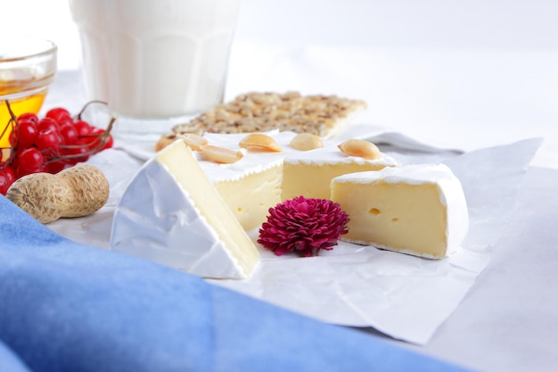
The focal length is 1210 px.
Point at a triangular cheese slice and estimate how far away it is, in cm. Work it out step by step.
Location: (182, 219)
Edges: (132, 180), (250, 273)
Size in pixels = sqrt((250 - 132)^2 + (273 - 180)^2) = 150 px
Actual size ≈ 5.1 cm
Depth = focal length * actual size / size in pixels = 1210 * 5.1 / 150 = 41.1 cm
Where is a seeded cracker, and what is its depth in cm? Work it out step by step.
Location: (273, 115)
Edges: (159, 140), (365, 106)
Size in pixels = sqrt((365 - 159)^2 + (140 - 106)^2) = 209 px
Actual size ≈ 10.1 cm
Depth = focal length * actual size / size in pixels = 1210 * 10.1 / 209 = 58.5 cm
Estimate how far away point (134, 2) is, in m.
0.551
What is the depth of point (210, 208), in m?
0.417
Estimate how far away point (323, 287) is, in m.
0.403
